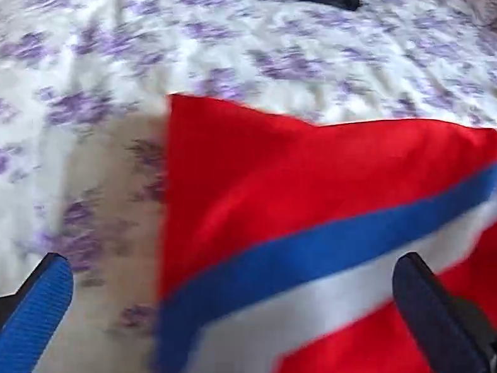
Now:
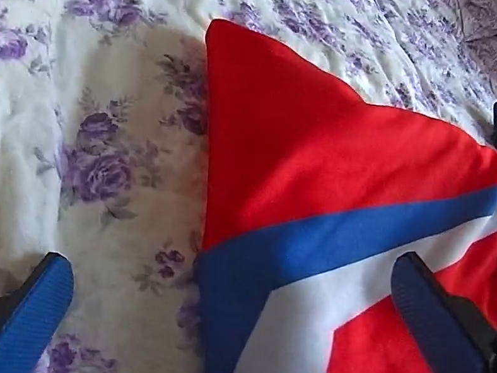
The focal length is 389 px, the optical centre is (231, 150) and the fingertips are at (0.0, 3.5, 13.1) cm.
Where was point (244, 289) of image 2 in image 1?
[188, 328]
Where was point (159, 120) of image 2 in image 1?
[127, 198]
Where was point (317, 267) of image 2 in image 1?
[257, 297]
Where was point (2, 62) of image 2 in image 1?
out of view
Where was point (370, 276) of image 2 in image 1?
[334, 294]
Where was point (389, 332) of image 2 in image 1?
[372, 349]
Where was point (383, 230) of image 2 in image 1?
[348, 245]
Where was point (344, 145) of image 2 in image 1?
[282, 175]
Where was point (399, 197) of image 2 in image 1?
[364, 208]
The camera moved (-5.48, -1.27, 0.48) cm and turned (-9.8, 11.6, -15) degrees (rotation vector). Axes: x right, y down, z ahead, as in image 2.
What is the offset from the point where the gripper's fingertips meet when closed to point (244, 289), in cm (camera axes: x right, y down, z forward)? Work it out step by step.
Match in image 1: (188, 328)
Lens distortion: significant, but it mostly cancels in the depth
With the camera's turn undone = (188, 328) rotated by (9.8, -11.6, 15) degrees = (74, 233)
Disparity in x = 74 − 244 = -170 px
Pixels from centre = 74 − 231 = -157 px
Depth = (focal length × move right − pixels from centre × move ahead) ÷ disparity = (389 × (-5.48) − (-157) × 0.48) ÷ (-170) = (-2131.72 − (-75.36)) ÷ (-170) = -2056.36 ÷ (-170) = 12.1 cm
Right of the camera ≈ 0.4 cm
Down from the camera ≈ 4.5 cm
From the fingertips = (right, down, depth) − fingertips = (0.4, 4.5, 12.1) − (0.0, 3.5, 13.1) = (0.4, 1.0, -1.0) cm
Between the fingers? yes
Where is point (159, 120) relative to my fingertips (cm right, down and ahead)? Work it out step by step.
Match in image 1: (127, 198)
Lens distortion: small
With the camera's turn undone = (127, 198) rotated by (9.8, -11.6, 15) degrees = (36, 91)
Disparity in x = 36 − 159 = -123 px
Pixels from centre = 36 − 231 = -195 px
Depth = (focal length × move right − pixels from centre × move ahead) ÷ disparity = (389 × (-5.48) − (-195) × 0.48) ÷ (-123) = (-2131.72 − (-93.6)) ÷ (-123) = -2038.12 ÷ (-123) = 16.6 cm
Right of the camera = (x − centre x) × depth ÷ focal length = (159 − 231) × 16.6 ÷ 389 = -3.1 cm
Down from the camera = (y − centre y) × depth ÷ focal length = (120 − 150) × 16.6 ÷ 389 = -1.3 cm
From the fingertips = (right, down, depth) − fingertips = (-3.1, -1.3, 16.6) − (0.0, 3.5, 13.1) = (-3.1, -4.8, 3.5) cm
Between the fingers? no
